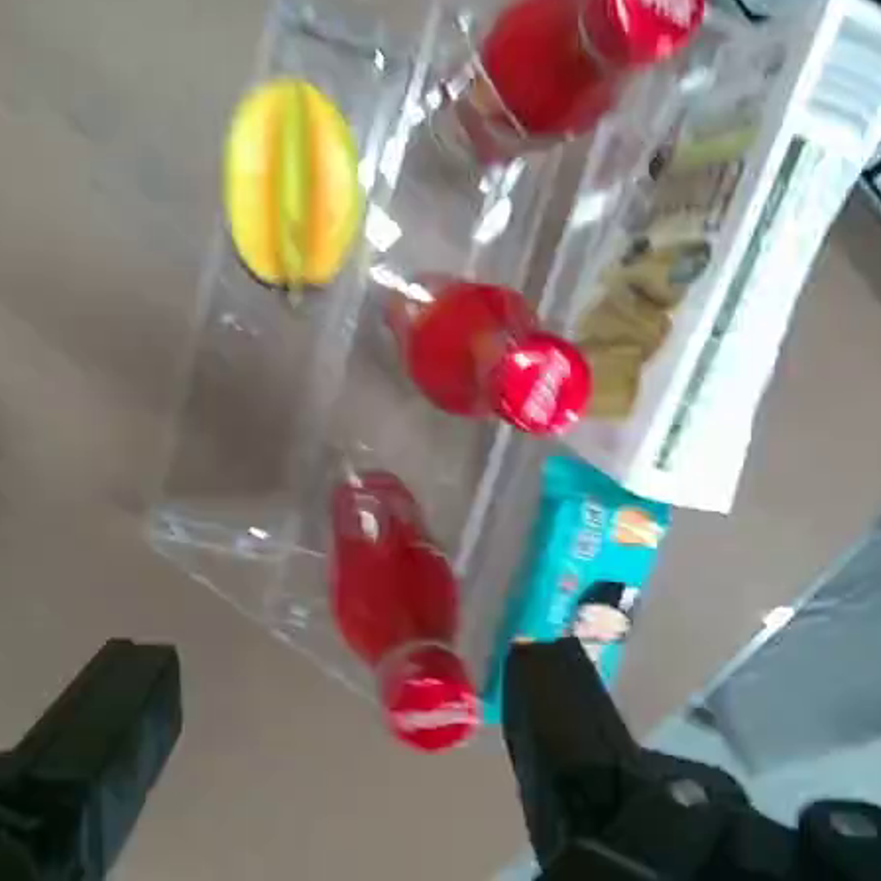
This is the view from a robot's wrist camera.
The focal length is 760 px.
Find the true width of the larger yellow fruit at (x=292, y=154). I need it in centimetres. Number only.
6.8
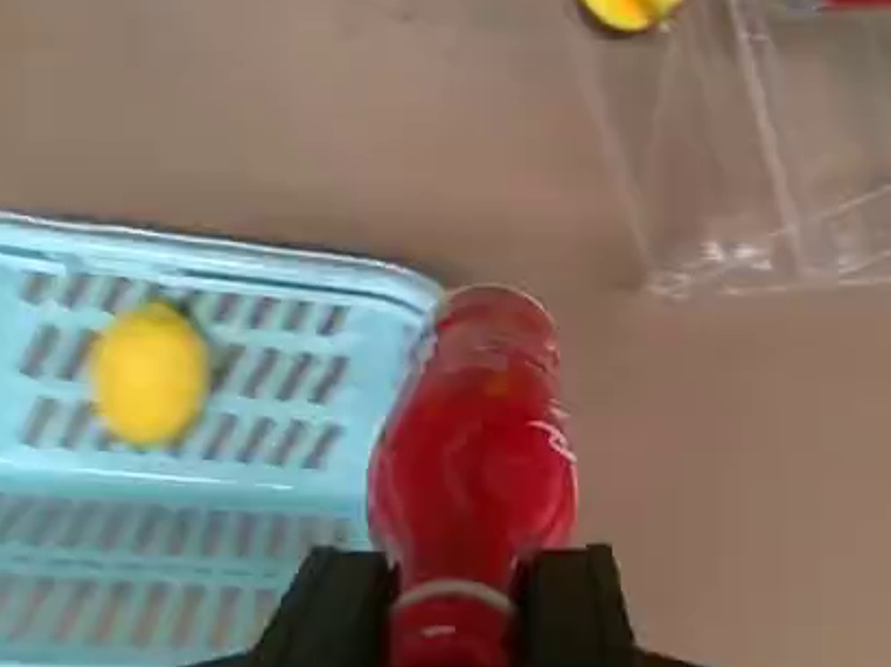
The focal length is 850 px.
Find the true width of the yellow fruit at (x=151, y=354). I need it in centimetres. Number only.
6.3
